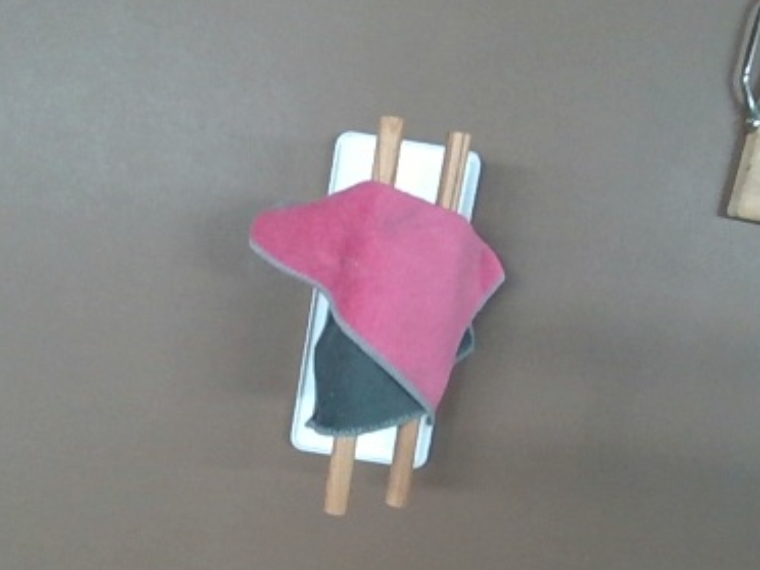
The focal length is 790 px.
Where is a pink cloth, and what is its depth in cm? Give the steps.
Location: (403, 266)
Endpoints: (338, 321), (443, 209)
Size in the image = √((443 − 338)² + (321 − 209)²) = 154 px
Actual size ≈ 9.1 cm
Depth = focal length × actual size / size in the image = 790 × 9.1 / 154 = 46.7 cm
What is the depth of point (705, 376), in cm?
60.5
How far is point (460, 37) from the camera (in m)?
0.566
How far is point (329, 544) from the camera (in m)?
0.630
